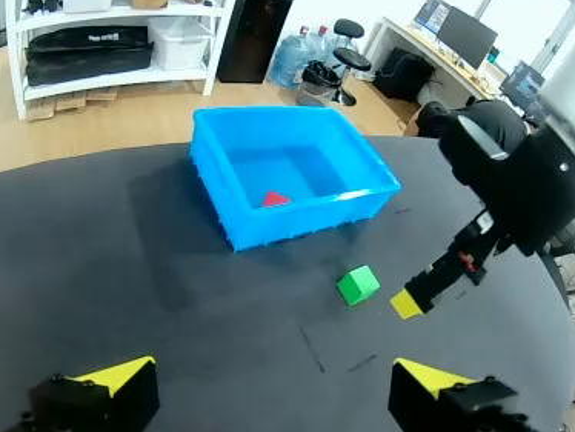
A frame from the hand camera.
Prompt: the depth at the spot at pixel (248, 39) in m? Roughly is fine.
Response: 1.8 m

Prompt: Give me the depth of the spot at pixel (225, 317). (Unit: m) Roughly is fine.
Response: 0.3 m

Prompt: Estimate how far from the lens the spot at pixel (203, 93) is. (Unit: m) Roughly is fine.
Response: 1.8 m

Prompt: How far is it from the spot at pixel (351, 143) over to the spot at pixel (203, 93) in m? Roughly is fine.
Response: 1.6 m

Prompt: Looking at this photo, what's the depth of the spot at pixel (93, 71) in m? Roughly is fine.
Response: 1.3 m

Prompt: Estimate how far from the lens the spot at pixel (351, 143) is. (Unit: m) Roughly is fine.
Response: 0.5 m

